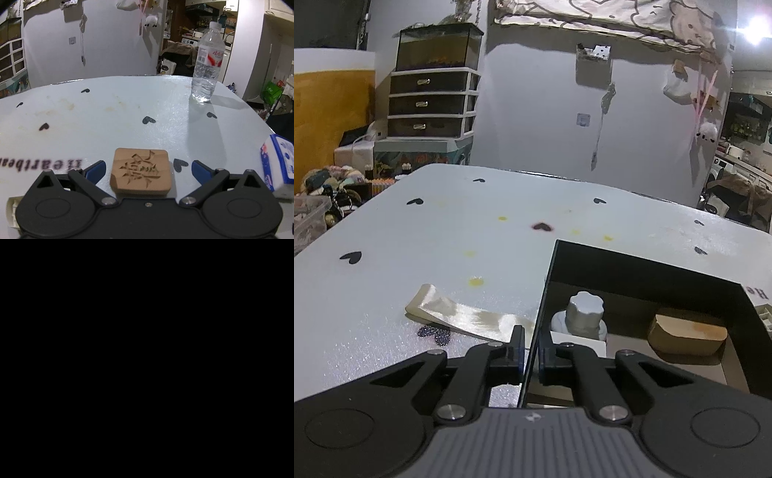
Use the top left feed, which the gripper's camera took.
- the carved wooden tile at column 141, row 172 grip opening: 7.7cm
